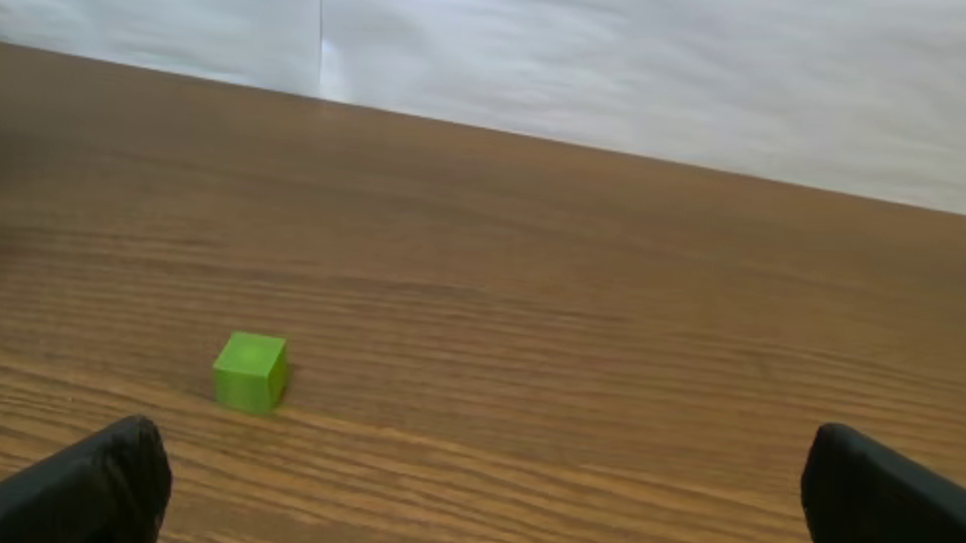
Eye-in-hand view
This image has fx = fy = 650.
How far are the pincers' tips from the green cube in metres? 0.240m
